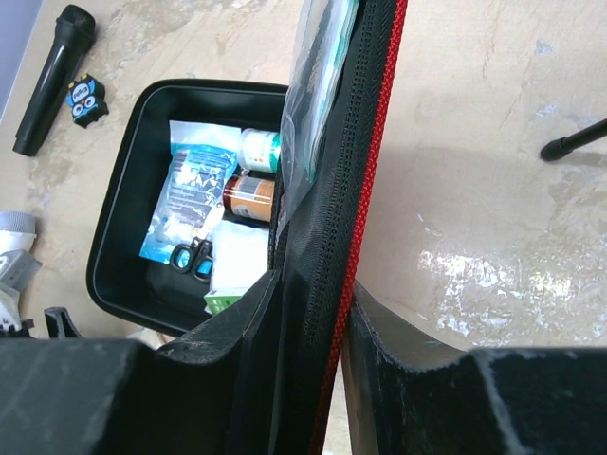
1. For the surface at x=73, y=190 and the surface at x=561, y=123, whose distance to the camera is larger?
The surface at x=73, y=190 is farther.
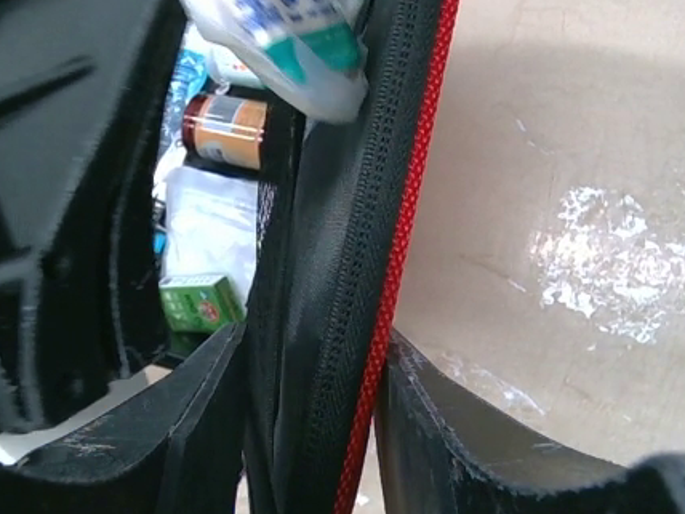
2. For the surface at x=266, y=103 and the surface at x=76, y=42, whose distance to the camera is larger?
The surface at x=266, y=103 is farther.
